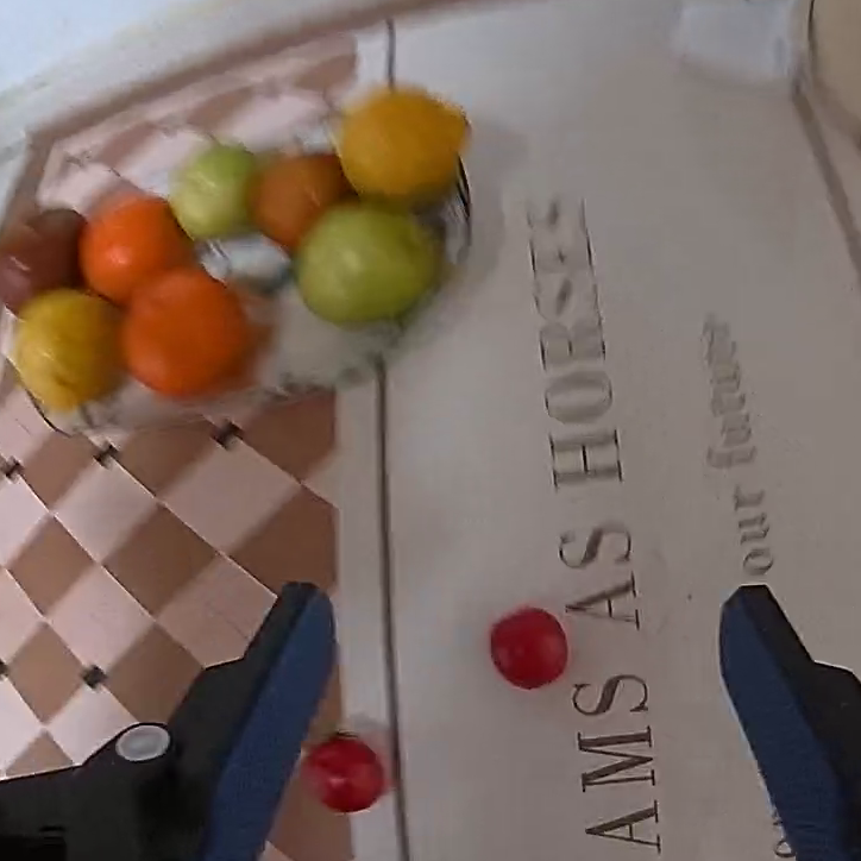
Before I do anything, I need to know how wide the dark red apple at (526, 642) is.
Options: 6 centimeters | 1 centimeter | 12 centimeters | 3 centimeters
=> 3 centimeters
